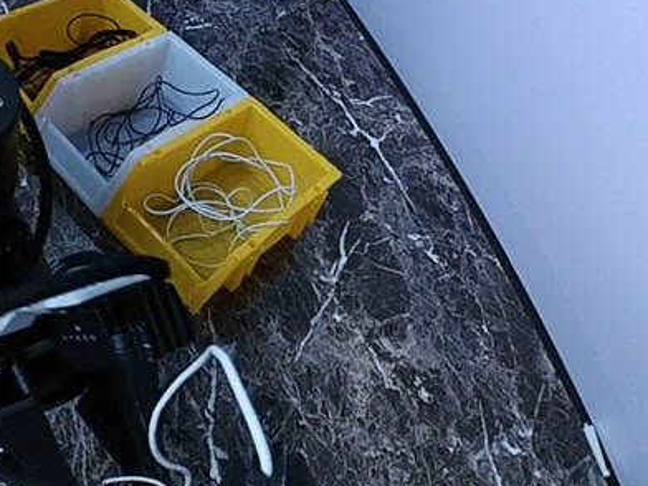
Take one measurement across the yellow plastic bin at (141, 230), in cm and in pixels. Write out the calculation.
Physical size: about 12.5 cm
Opposite edges: (167, 143), (269, 245)
Size in pixels = sqrt((269 - 167)^2 + (245 - 143)^2) = 144 px
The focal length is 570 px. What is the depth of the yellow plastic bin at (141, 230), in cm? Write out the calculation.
Distance from the camera = focal length * physical size / size in pixels = 570 * 12.5 / 144 = 49.5 cm
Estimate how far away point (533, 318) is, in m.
0.58
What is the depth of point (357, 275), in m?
0.55
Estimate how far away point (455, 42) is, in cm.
68.3
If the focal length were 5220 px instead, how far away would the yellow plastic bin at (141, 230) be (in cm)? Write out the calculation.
Distance from the camera = focal length * physical size / size in pixels = 5220 * 12.5 / 144 = 453.1 cm
